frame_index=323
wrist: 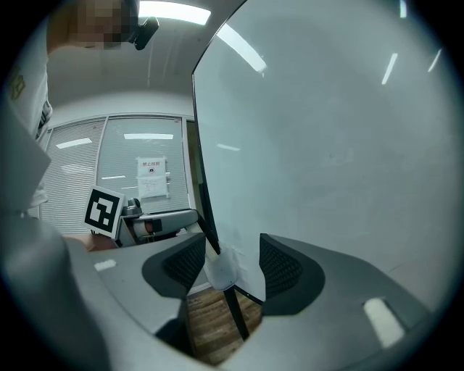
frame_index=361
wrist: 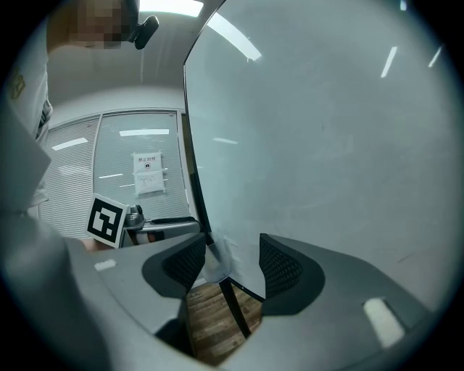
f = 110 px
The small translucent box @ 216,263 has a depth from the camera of 19.4 cm.
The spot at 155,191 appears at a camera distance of 103.9 cm.
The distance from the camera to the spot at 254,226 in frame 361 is 15.9 cm.
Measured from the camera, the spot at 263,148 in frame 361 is 12.9 cm away.
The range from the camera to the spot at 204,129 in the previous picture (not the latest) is 29.4 cm.
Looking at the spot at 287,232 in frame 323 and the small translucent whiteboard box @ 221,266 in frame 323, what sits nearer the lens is the spot at 287,232 in frame 323.
